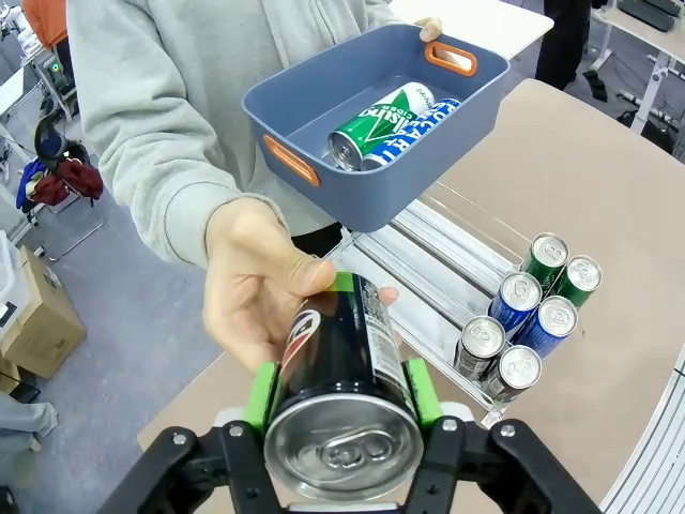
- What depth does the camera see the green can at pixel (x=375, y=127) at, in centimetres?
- 38.2 cm
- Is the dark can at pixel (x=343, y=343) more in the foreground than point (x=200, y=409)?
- yes
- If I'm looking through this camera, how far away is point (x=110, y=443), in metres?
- 1.363 m
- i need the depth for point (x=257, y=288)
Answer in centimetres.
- 23.2 cm
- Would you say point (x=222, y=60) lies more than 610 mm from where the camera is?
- no
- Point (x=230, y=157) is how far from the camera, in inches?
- 19.5 in
